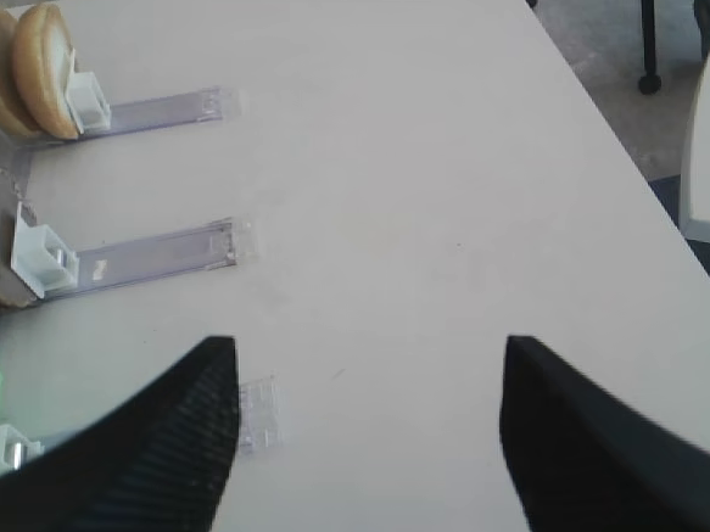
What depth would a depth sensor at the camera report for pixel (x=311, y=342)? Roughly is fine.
35 centimetres
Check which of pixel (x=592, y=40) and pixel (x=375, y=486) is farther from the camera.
Pixel (x=592, y=40)
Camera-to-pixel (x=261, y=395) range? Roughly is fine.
34 centimetres
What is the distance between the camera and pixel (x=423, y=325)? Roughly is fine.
36 centimetres
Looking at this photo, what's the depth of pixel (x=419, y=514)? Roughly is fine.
29 centimetres
